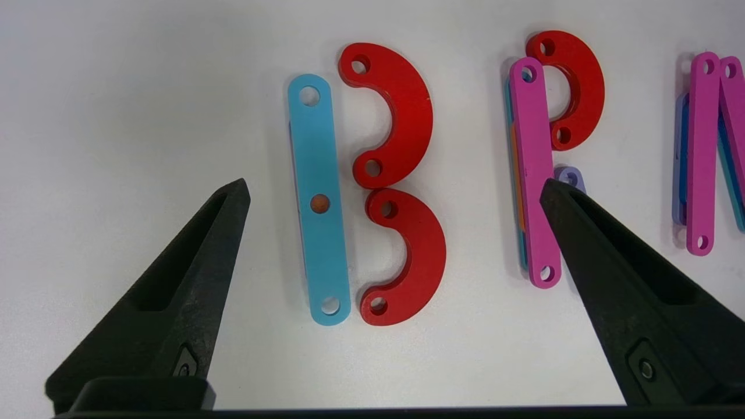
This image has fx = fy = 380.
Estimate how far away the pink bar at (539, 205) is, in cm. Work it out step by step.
True size ≈ 13.0 cm
Edges: (525, 58), (547, 287)
Size in pixels = sqrt((547 - 525)^2 + (287 - 58)^2) = 230 px
Depth = focal length * true size / size in pixels = 380 * 13.0 / 230 = 21.5 cm
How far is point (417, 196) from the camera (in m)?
0.204
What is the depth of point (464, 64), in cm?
20.6
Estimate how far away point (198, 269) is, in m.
0.081
